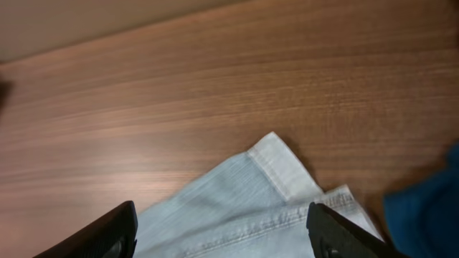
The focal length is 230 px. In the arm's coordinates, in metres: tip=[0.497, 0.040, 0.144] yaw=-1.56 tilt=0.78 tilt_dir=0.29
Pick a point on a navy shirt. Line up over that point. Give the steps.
Navy shirt: at (430, 204)
Spot straight below the gripper: (267, 207)
Gap right in the image ~ 0.130 m
Gap up in the image ~ 0.004 m
Image right, in the arm's axes = (cos(yaw), sin(yaw)) = (cos(-1.56), sin(-1.56)) = (0.011, -1.000)
Image up, in the arm's axes = (-sin(yaw), cos(yaw)) = (1.000, 0.011)
Move = gap right * image right + gap up * image up = 0.130 * (0.011, -1.000) + 0.004 * (1.000, 0.011) = (0.005, -0.130) m
New position = tip + move = (0.497, 0.040) + (0.005, -0.130) = (0.502, -0.090) m
Length of the move = sqrt(0.005**2 + (-0.130)**2) = 0.130 m
Lined up before the move (within 0.02 m)? 0.130 >= 0.02, so no
